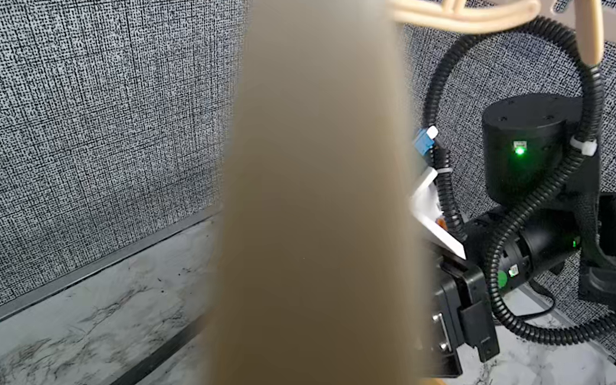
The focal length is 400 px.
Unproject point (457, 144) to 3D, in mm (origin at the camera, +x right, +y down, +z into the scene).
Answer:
(286, -87, 772)

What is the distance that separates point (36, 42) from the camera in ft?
1.409

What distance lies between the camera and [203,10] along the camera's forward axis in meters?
0.545

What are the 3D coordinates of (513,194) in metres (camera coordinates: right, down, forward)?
(0.134, 0.001, 0.266)

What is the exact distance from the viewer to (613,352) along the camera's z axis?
70.7 centimetres

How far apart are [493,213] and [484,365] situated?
0.415 m

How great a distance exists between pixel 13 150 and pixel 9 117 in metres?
0.041

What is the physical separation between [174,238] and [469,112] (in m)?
0.567

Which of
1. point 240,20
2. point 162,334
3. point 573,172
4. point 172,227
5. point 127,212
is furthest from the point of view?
point 172,227

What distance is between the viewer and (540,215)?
0.280 m

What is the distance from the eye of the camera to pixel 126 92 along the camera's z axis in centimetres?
53.2

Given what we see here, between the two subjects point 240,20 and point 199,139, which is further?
point 199,139

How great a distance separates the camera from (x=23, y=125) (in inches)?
18.30

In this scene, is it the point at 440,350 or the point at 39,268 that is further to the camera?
the point at 39,268

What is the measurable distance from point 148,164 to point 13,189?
7.06 inches

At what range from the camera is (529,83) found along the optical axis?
25.43 inches

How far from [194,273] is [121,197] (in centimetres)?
16.1

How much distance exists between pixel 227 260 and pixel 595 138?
0.252 m

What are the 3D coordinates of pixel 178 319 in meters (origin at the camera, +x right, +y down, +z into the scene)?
(-0.190, 0.175, 0.574)

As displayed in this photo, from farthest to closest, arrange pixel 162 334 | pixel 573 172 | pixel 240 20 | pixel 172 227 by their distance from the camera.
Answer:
pixel 172 227
pixel 240 20
pixel 162 334
pixel 573 172

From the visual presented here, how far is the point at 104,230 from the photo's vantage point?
62.1 centimetres

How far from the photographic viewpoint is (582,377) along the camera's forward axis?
2.045ft
